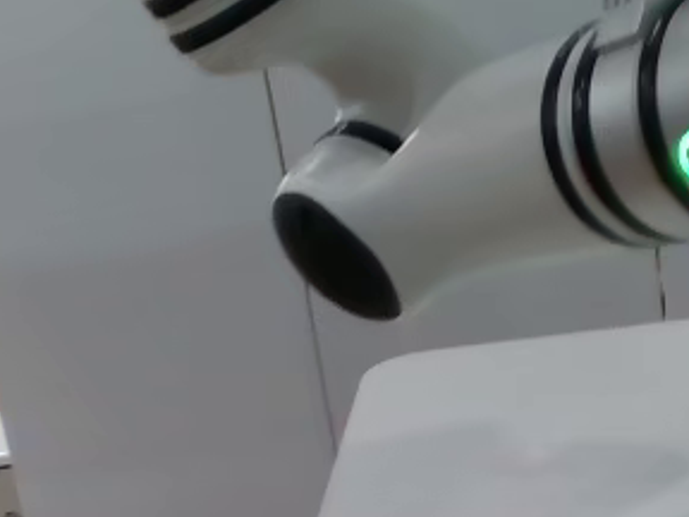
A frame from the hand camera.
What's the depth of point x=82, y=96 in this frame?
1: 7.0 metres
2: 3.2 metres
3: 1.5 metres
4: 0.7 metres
3
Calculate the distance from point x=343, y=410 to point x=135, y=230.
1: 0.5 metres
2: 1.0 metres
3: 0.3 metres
3
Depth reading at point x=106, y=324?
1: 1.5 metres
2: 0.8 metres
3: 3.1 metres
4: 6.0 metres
1
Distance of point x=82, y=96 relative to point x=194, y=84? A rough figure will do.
0.1 metres
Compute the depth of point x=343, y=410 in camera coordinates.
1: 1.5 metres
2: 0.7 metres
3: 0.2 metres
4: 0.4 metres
1
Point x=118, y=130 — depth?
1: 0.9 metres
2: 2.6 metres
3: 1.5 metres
3
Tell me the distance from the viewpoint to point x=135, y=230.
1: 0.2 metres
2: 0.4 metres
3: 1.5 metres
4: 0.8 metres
3
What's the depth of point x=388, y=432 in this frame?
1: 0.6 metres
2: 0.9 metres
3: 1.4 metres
1
